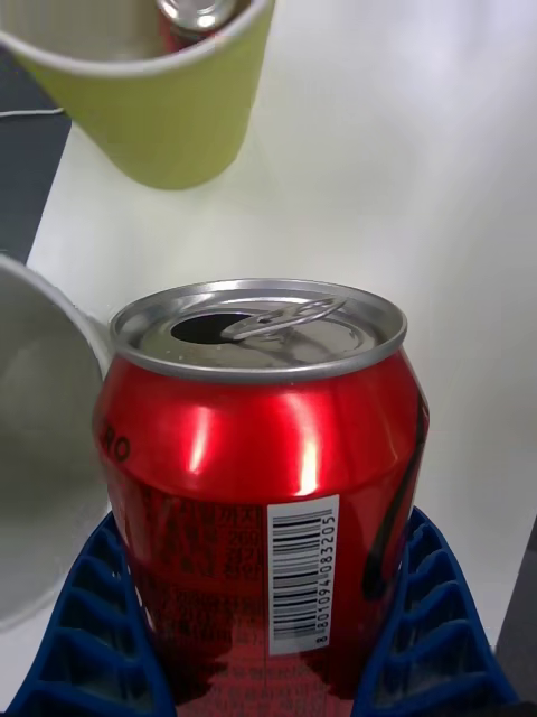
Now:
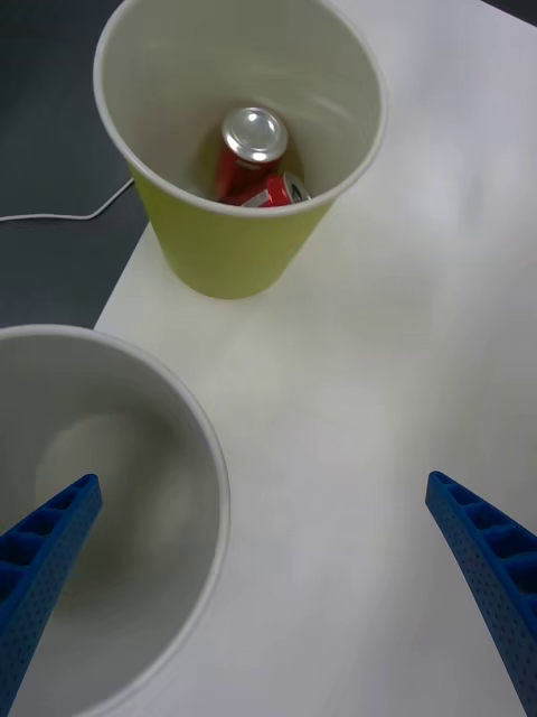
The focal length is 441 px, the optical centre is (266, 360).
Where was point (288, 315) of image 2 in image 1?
[246, 202]
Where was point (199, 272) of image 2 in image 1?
[125, 159]
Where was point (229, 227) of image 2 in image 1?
[110, 93]
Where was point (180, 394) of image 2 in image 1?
[58, 306]
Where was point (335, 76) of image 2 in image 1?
out of view
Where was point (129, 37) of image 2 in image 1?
out of view
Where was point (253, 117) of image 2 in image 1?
out of view
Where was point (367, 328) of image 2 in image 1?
[338, 210]
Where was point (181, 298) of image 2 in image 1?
[124, 193]
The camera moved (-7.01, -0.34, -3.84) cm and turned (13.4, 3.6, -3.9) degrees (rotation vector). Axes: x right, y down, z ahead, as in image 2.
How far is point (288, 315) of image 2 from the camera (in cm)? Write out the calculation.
In image 1: (246, 202)
Lens distortion: small
Without the rotation = (246, 202) rotated by (-13.4, -3.6, 3.9) degrees = (227, 309)
Parallax in x = 227 - 288 = -61 px
Pixels from centre = 227 - 266 = -39 px
Depth = (focal length · move right - pixels from centre · move ahead) / parallax = (441 · (-7.01) - (-39) · (-3.84)) / (-61) = (-3091.41 - 149.76) / (-61) = -3241.17 / (-61) = 53.1 cm
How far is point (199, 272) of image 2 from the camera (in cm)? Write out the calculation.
In image 1: (125, 159)
Lens distortion: small
Without the rotation = (125, 159) rotated by (-13.4, -3.6, 3.9) degrees = (116, 261)
Parallax in x = 116 - 199 = -83 px
Pixels from centre = 116 - 266 = -150 px
Depth = (focal length · move right - pixels from centre · move ahead) / parallax = (441 · (-7.01) - (-150) · (-3.84)) / (-83) = (-3091.41 - 576) / (-83) = -3667.41 / (-83) = 44.2 cm
